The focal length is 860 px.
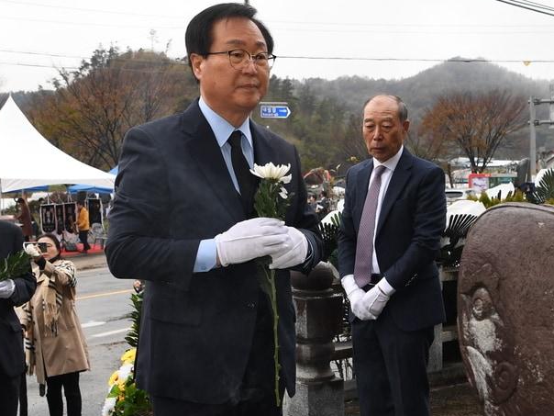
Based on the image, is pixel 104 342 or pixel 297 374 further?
pixel 104 342

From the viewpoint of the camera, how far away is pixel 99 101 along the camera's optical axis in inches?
1327

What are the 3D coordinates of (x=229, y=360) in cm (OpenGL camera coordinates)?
(-14, -48, -269)

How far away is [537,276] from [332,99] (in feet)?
195

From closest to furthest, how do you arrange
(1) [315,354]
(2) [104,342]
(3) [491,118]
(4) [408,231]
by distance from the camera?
(4) [408,231], (1) [315,354], (2) [104,342], (3) [491,118]

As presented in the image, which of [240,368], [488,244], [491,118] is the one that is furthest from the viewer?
[491,118]

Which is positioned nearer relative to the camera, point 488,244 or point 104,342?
point 488,244

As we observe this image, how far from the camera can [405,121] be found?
14.1 feet

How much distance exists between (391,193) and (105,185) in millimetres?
13982

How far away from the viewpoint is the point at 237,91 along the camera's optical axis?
2.75m

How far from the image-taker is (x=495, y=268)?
2.01 m

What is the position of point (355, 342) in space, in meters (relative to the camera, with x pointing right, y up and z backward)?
(0.40, -0.68, -4.31)

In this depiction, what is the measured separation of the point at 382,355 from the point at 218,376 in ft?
5.60

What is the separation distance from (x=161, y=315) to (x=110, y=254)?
244mm

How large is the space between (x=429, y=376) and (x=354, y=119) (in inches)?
1661

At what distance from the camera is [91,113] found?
33658 mm

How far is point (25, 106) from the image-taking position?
45710 mm

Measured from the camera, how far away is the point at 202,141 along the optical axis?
2.82 meters

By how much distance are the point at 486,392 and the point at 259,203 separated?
978 millimetres

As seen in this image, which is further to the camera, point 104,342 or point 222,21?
point 104,342

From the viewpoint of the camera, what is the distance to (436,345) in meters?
6.74

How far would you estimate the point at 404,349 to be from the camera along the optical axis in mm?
4043

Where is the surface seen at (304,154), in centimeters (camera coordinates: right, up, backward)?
(149, 281, -4599)
